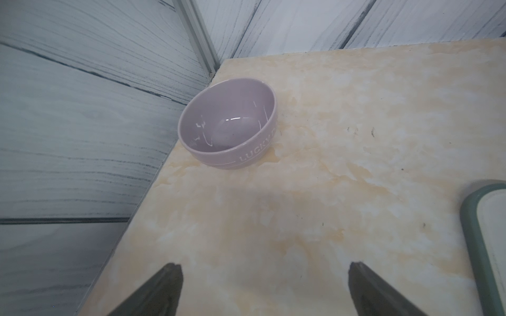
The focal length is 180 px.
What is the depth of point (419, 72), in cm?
25.3
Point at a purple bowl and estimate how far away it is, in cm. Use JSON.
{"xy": [229, 117], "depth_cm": 25.0}
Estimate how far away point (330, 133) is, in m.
0.226
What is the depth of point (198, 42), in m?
0.378
